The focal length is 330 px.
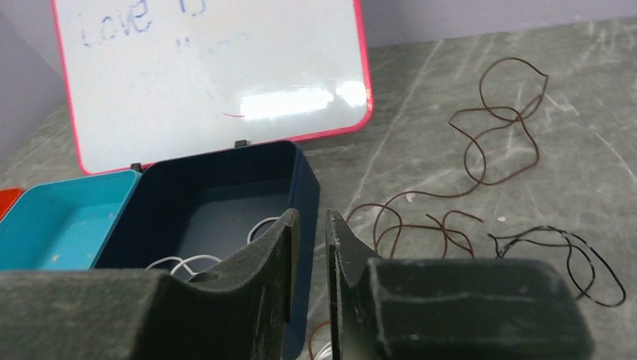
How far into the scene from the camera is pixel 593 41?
349mm

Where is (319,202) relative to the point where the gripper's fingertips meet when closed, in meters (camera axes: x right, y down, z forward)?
(0.001, 0.005, 0.178)

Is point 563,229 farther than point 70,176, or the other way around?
point 70,176

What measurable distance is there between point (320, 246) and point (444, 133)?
17.0 cm

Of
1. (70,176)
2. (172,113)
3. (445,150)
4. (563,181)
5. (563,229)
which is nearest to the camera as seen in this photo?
(563,229)

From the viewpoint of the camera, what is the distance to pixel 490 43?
398 millimetres

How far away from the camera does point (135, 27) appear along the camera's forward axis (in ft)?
1.308

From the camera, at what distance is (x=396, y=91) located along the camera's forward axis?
15.57 inches

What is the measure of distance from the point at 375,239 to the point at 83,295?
0.264 m

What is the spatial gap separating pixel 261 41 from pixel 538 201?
0.303 m

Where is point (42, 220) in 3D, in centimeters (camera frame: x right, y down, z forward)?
(-35.6, 5.3, 40.7)

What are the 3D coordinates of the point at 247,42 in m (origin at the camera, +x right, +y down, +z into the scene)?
(-0.083, -0.147, 0.350)

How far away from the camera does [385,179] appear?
320 mm

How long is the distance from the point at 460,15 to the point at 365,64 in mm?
189

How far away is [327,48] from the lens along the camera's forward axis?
32.1 cm

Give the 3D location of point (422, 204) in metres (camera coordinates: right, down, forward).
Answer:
(0.088, 0.023, 0.291)

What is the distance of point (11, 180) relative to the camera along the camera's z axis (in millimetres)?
555

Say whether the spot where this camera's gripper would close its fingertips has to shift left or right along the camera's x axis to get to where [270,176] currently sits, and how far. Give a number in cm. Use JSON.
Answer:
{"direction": "left", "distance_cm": 5.4}

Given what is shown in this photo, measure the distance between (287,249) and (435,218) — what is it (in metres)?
0.195

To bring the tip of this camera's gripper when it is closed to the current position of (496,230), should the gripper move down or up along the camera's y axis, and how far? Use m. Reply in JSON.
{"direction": "down", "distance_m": 0.023}

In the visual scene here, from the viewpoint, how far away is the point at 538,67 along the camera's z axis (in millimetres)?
351

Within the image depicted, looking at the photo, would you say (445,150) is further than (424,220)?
Yes

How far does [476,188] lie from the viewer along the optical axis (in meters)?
0.285

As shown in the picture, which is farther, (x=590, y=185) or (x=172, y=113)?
(x=172, y=113)

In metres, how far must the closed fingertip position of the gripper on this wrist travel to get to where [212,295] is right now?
0.108

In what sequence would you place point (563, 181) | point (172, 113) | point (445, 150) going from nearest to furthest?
point (563, 181) → point (445, 150) → point (172, 113)

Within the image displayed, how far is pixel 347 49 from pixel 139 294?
1.039 ft
